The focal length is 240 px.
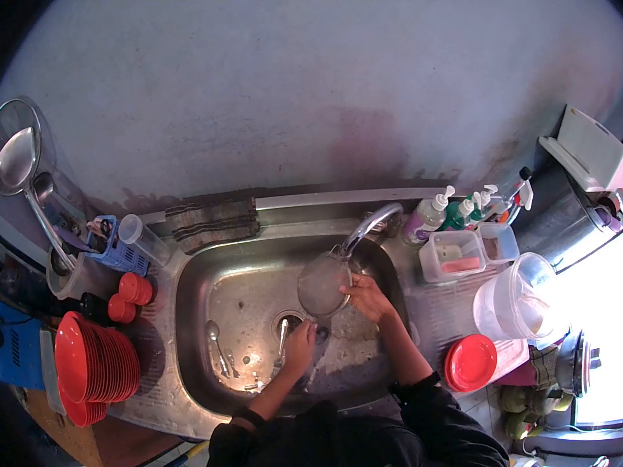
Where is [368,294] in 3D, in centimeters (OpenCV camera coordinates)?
(10.1, 10.9, 41.4)

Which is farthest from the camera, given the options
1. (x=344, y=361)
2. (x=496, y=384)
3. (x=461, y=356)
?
(x=496, y=384)

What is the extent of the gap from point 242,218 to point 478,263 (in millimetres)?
552

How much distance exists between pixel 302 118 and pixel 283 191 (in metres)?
0.244

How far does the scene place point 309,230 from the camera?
1.966ft

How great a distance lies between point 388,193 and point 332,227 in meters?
0.165

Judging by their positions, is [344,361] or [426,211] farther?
[344,361]

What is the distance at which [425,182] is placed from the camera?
2.224 ft

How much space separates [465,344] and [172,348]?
2.294ft

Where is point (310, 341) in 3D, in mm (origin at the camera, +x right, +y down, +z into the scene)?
(-5, 223, 463)

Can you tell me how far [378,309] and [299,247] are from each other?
1.070ft

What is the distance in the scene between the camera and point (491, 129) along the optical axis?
0.476 meters

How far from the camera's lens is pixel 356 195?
1.800 feet

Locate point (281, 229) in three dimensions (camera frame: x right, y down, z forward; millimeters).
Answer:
(-73, -9, 583)

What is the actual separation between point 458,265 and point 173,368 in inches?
27.59

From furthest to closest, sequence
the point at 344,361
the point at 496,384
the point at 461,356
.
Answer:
1. the point at 496,384
2. the point at 344,361
3. the point at 461,356

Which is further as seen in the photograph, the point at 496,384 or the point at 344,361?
the point at 496,384

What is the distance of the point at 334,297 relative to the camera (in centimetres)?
45.2

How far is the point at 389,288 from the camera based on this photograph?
596mm

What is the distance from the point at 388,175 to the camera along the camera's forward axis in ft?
2.122

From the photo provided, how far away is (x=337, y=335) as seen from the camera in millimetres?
618

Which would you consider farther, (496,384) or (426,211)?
(496,384)

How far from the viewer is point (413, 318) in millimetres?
505
